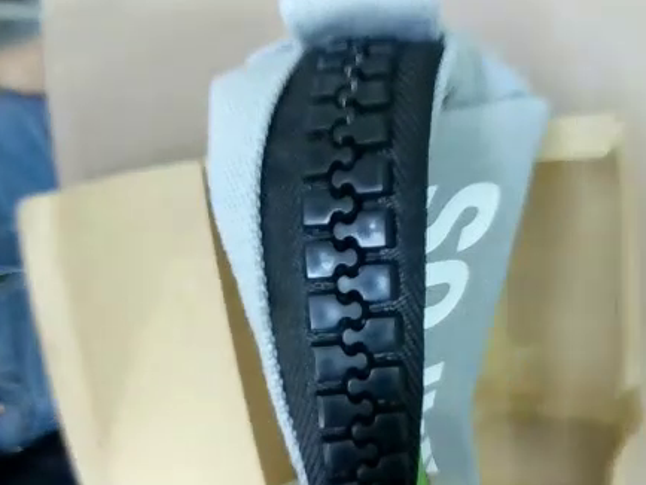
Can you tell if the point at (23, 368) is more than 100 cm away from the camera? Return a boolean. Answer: false
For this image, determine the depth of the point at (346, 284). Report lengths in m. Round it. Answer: 0.08 m
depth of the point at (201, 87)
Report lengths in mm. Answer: 343 mm
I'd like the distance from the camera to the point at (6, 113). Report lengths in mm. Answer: 491 mm
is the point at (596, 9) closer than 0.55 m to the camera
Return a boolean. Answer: true
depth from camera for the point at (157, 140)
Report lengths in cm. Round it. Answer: 37 cm
